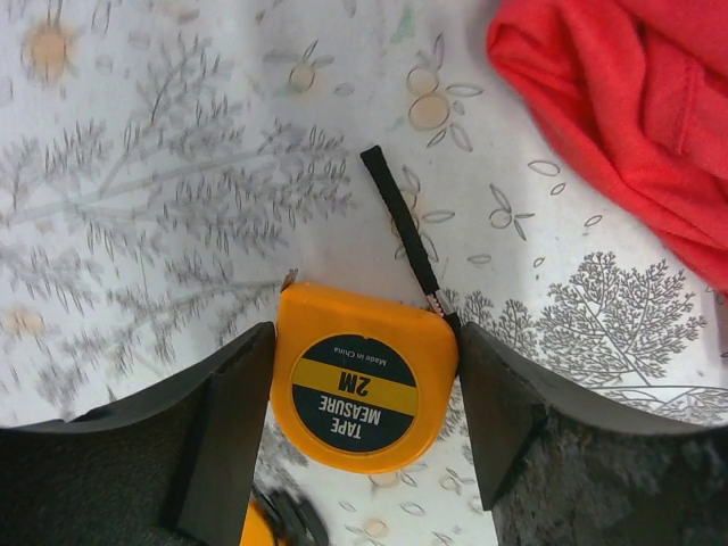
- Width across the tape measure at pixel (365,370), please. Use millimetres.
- 56mm, roughly.
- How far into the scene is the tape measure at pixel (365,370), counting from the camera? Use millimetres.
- It's roughly 139mm from the lens.
